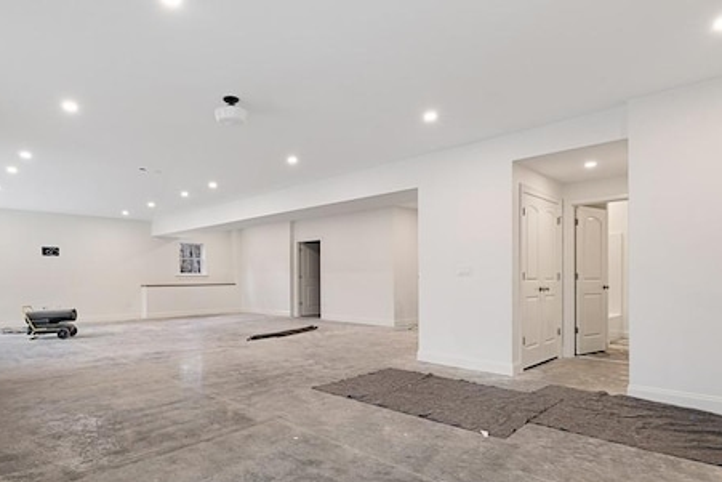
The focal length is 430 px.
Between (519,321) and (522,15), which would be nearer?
(522,15)

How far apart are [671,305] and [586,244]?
2663 millimetres

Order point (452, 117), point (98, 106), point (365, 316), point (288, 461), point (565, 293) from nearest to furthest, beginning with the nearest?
point (288, 461), point (98, 106), point (452, 117), point (565, 293), point (365, 316)

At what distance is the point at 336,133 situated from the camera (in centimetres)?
496

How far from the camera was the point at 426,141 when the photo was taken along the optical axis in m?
5.40

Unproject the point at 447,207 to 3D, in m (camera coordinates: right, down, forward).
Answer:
(1.03, -0.39, 5.63)

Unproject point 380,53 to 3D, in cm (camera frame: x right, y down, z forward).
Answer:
(11, -133, 326)

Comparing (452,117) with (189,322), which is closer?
(452,117)

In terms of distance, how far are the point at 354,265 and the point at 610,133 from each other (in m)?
6.21

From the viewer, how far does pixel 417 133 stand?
5.08m

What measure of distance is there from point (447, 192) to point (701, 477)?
12.2 feet

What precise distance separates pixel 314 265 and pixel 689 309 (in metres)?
8.95

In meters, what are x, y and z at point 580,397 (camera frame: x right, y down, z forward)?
(1.98, 1.47, 4.15)

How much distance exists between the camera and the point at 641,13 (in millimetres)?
2988

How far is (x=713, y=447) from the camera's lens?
3.06 metres

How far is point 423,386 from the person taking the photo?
14.3 feet

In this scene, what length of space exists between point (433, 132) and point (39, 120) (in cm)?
415

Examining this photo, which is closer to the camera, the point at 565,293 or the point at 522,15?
the point at 522,15

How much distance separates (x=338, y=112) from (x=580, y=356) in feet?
15.5

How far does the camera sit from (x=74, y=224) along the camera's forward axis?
9897mm

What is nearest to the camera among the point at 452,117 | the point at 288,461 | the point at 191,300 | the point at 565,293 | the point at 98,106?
the point at 288,461

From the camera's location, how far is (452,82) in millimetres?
3806

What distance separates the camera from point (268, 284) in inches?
471
